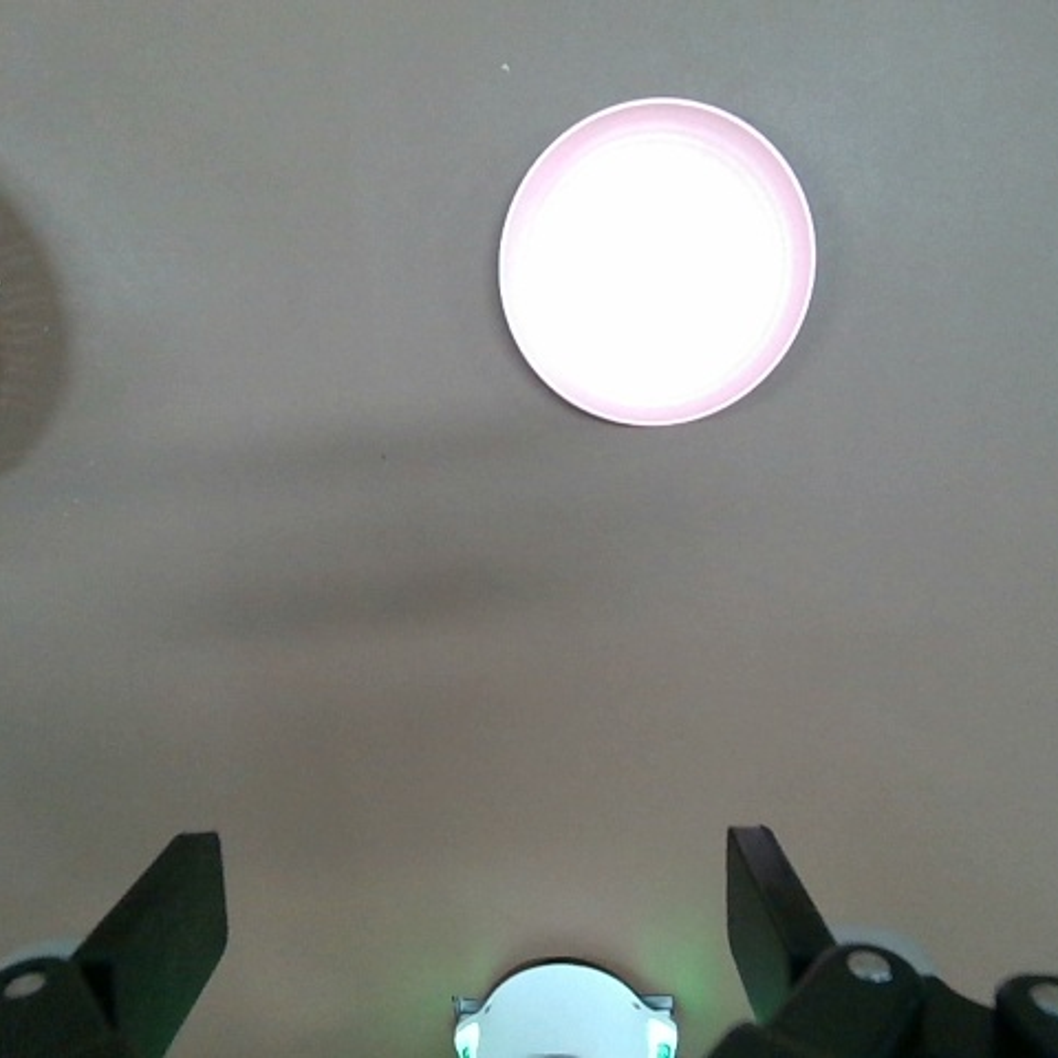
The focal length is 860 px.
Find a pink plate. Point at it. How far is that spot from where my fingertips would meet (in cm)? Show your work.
Where the fingertips would meet: pixel (476, 843), depth ≈ 16.4 cm
Pink plate: pixel (655, 258), depth ≈ 54.4 cm
Forward = object depth - fingertip depth = 54.4 - 16.4 = 38.0 cm
Right of the fingertips ≈ 9.0 cm
Down from the fingertips ≈ -23.5 cm
Total distance = √(forward² + right² + down²) = √(38.0² + 9.0² + (-23.5)²) = 45.6 cm
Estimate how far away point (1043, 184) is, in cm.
52.6
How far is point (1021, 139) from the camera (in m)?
0.520
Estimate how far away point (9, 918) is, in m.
0.722
